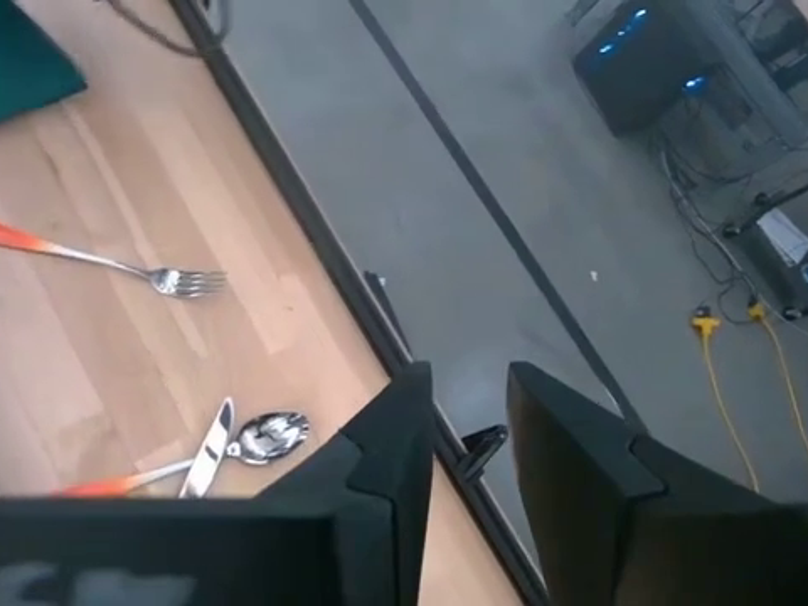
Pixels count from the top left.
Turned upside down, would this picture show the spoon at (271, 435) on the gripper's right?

yes

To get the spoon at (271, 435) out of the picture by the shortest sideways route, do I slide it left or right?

left

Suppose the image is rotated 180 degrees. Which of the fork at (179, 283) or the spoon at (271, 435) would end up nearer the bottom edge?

the fork

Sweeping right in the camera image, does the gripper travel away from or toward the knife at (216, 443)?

away from

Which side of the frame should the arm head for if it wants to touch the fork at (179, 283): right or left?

left

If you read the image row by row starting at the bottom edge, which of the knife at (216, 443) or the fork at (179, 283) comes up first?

the knife

